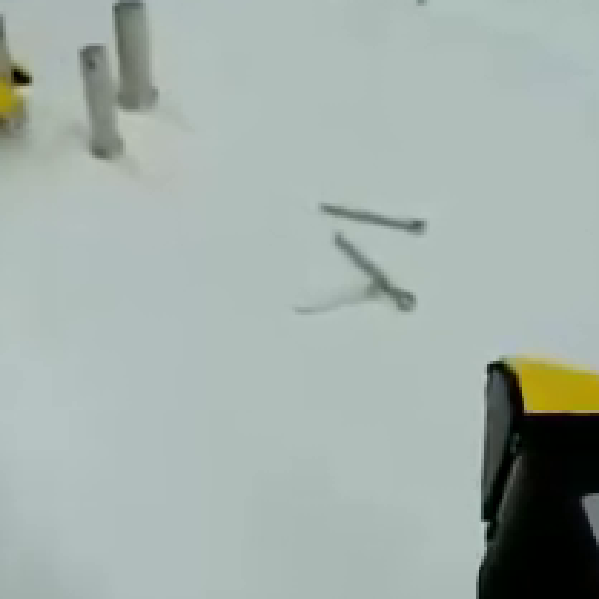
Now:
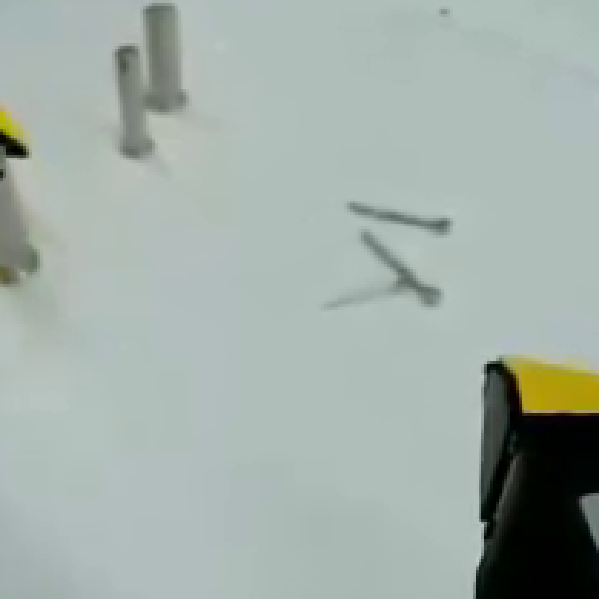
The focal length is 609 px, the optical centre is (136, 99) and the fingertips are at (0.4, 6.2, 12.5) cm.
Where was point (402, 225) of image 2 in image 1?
[377, 226]
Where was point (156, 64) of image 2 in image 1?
[124, 62]
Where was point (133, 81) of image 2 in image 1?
[100, 80]
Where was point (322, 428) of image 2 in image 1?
[295, 438]
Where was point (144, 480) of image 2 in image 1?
[123, 487]
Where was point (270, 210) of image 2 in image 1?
[243, 211]
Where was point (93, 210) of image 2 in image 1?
[67, 211]
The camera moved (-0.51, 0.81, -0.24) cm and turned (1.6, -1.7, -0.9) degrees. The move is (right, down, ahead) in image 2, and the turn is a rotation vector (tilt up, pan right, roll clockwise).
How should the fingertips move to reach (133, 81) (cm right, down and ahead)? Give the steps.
In image 1: (100, 80)
Lens distortion: small
With the camera's turn undone = (100, 80) rotated by (-1.6, 1.7, 0.9) degrees = (118, 97)
Shift in y = 97 − 81 = 16 px
Pixels from centre = 97 − 99 = -2 px
Depth = (focal length × move down − pixels from centre × move ahead) ÷ shift = (609 × 0.81 − (-2) × (-0.24)) ÷ 16 = (493.29 − 0.48) ÷ 16 = 492.81 ÷ 16 = 30.8 cm
Right of the camera = (x − centre x) × depth ÷ focal length = (133 − 136) × 30.8 ÷ 609 = -0.2 cm
Down from the camera = (y − centre y) × depth ÷ focal length = (81 − 99) × 30.8 ÷ 609 = -0.9 cm
From the fingertips = (right, down, depth) − fingertips = (-0.2, -0.9, 30.8) − (0.4, 6.2, 12.5) = (-0.6, -7.1, 18.3) cm
Would closing now pinch that exact spot? no
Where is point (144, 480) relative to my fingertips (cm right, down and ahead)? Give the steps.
In image 1: (123, 487)
Lens distortion: too large to triangulate
Depth by eye ≈ 17.6 cm
Right of the camera ≈ 0.3 cm
Down from the camera ≈ 12.8 cm
From the fingertips = (right, down, depth) − fingertips = (0.3, 12.8, 17.6) − (0.4, 6.2, 12.5) = (-0.1, 6.6, 5.1) cm
Would closing now pinch that exact spot? no
